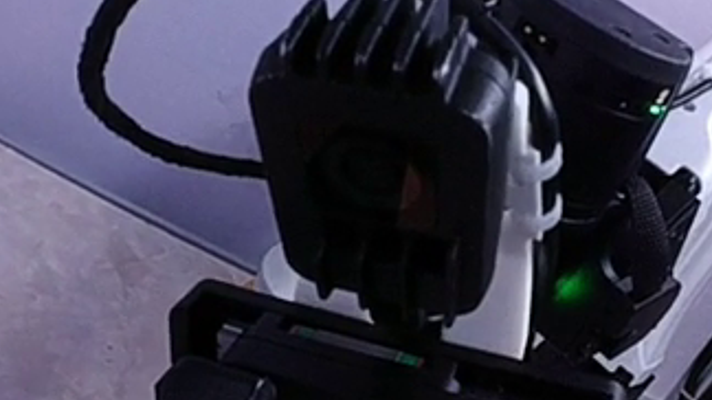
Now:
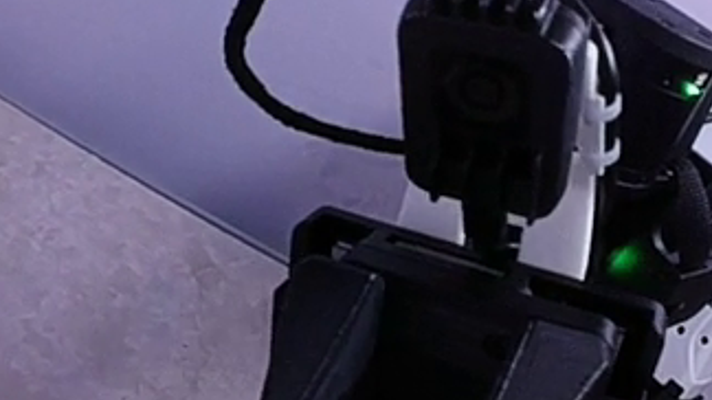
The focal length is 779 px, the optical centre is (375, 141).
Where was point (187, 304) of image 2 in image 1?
[111, 302]
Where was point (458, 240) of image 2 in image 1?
moved
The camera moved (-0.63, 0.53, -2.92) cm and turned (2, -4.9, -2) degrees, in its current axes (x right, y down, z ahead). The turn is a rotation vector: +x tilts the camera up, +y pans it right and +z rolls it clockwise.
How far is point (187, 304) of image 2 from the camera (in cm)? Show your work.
Match in image 1: (111, 302)
Lens distortion: too large to triangulate
Depth ~ 57.5 cm
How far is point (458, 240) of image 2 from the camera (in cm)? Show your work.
Match in image 1: it moved, so can't triangulate
Depth ~ 20.2 cm
